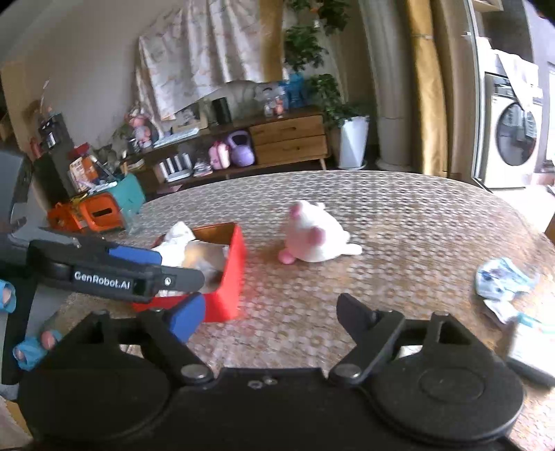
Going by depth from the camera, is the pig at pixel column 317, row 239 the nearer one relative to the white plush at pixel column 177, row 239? yes
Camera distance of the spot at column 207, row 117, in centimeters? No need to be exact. About 189cm.
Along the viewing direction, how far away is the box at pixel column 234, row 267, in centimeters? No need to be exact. Maybe 41cm.
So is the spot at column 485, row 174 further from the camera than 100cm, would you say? yes
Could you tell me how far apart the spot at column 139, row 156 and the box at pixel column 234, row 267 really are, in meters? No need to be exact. Approximately 1.97m.
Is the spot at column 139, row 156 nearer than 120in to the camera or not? yes
